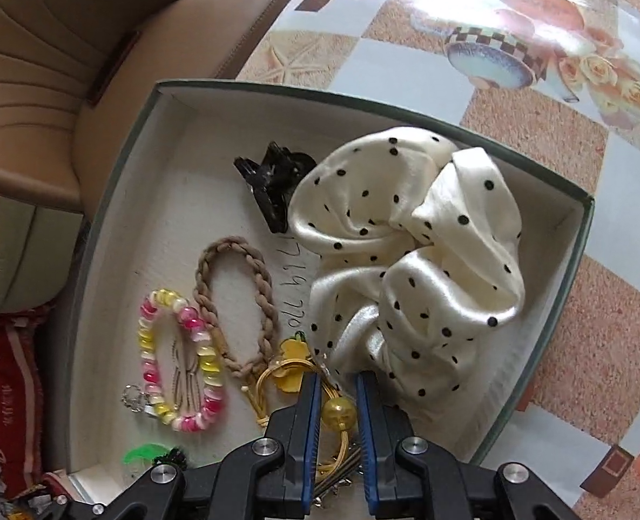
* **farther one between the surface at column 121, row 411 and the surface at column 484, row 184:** The surface at column 121, row 411.
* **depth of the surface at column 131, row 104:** 42 cm.
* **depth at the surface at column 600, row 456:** 9 cm.
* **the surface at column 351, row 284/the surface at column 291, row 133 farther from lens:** The surface at column 291, row 133.
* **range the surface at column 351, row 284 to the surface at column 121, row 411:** 19 cm.
